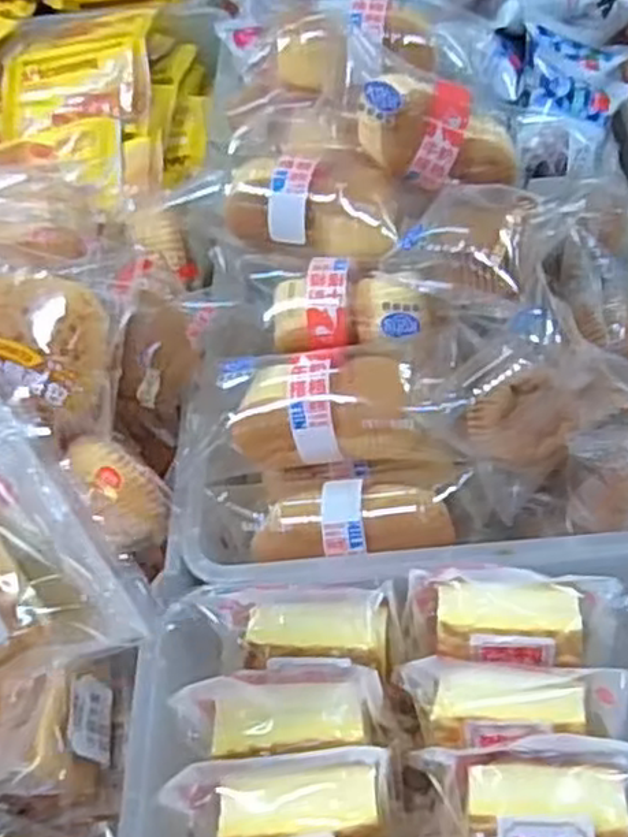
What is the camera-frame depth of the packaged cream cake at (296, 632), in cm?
45.0
